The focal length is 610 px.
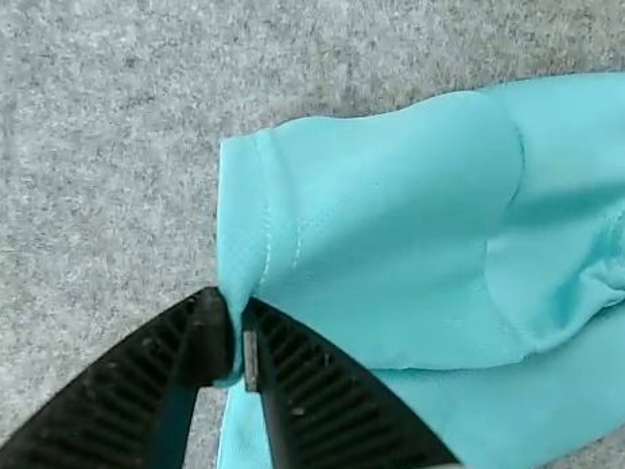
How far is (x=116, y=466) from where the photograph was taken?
0.270 ft

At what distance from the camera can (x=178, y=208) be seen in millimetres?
214

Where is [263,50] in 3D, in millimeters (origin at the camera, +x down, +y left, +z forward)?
(-65, 17, 213)

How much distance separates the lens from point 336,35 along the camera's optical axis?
0.216m

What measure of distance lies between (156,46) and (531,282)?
5.70 inches

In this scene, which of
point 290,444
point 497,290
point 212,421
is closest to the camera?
point 290,444

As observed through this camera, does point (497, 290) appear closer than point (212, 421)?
Yes

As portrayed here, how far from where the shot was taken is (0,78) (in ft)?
0.671

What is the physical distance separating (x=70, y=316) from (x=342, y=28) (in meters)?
0.140

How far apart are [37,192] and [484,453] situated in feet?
0.554

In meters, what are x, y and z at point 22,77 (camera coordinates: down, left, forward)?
(-0.055, 0.102, 0.205)

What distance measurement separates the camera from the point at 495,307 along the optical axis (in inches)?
7.41

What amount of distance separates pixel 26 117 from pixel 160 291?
7.8 centimetres

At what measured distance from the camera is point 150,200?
21.3cm

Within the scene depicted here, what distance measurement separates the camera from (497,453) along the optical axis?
194 millimetres

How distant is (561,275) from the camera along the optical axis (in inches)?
7.57

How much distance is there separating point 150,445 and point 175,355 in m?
0.024

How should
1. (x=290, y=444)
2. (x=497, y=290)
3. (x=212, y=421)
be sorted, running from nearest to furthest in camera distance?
(x=290, y=444) < (x=497, y=290) < (x=212, y=421)

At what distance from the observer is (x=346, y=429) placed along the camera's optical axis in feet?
0.304

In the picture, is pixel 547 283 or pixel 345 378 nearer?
pixel 345 378

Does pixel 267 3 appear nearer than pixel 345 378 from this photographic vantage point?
No

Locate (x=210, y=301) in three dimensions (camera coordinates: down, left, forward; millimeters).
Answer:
(14, 21, 128)

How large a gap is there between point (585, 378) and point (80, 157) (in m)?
0.179
